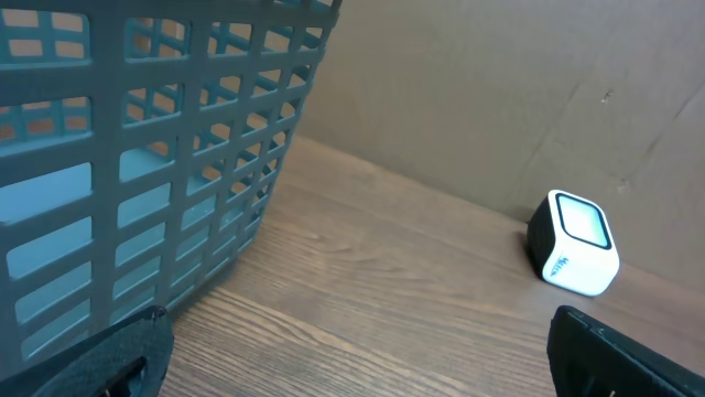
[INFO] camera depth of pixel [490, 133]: 578 mm
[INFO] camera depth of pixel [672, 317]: 497 mm
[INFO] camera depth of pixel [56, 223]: 116 mm
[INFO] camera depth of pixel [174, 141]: 162 mm
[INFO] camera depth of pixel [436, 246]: 469 mm
